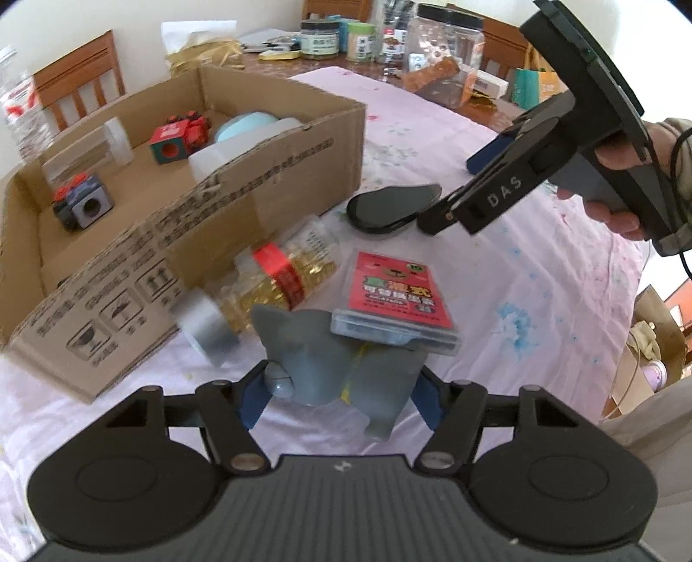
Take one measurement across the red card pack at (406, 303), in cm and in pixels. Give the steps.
True size ≈ 4.5 cm
Opposite edges: (345, 292), (447, 311)
Apparent size = √((447 - 345)² + (311 - 292)²) = 104 px
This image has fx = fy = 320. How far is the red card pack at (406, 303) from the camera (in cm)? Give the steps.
Depth = focal length × true size / apparent size = 320 × 4.5 / 104 = 13.8 cm
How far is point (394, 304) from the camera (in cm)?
13.2
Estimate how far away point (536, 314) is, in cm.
18.7
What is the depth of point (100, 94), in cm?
71.2
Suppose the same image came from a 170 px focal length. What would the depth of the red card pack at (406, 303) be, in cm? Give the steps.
Depth = focal length × true size / apparent size = 170 × 4.5 / 104 = 7.4 cm
